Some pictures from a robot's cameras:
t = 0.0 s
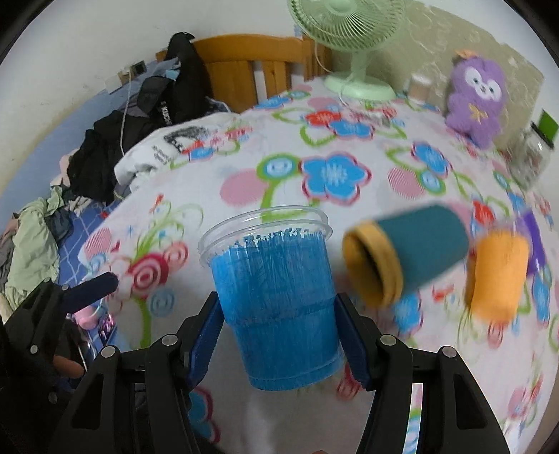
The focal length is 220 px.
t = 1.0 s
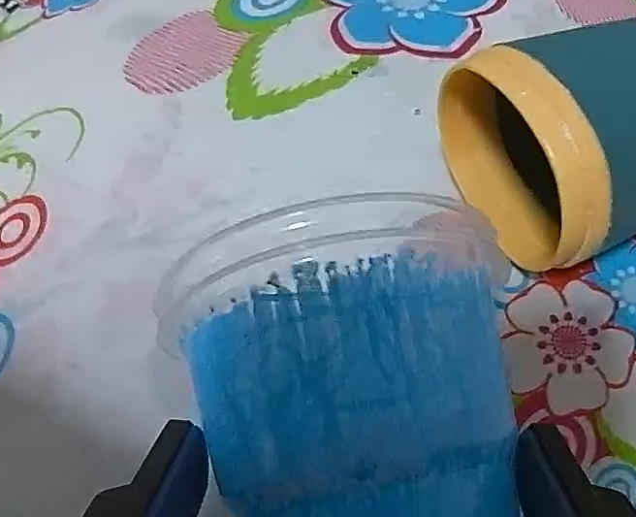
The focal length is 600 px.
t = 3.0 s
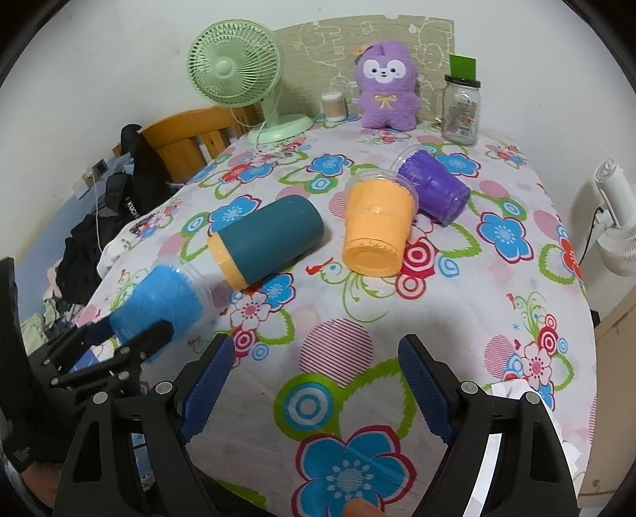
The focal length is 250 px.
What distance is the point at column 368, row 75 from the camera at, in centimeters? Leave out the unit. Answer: 38.4
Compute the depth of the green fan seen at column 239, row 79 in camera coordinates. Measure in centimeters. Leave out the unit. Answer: 35.6
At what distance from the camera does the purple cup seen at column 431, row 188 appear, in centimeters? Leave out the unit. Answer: 22.6
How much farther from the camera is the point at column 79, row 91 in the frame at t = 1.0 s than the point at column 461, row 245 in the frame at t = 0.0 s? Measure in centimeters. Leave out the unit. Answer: 11.1
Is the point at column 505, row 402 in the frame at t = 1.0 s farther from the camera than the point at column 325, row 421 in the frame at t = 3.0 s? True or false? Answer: False
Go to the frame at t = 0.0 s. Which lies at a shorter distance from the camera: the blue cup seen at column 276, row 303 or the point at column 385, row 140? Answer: blue cup seen at column 276, row 303
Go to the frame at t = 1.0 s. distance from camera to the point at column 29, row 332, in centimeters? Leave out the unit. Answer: 18.2
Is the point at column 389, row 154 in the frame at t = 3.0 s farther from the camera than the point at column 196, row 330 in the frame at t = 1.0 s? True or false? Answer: True
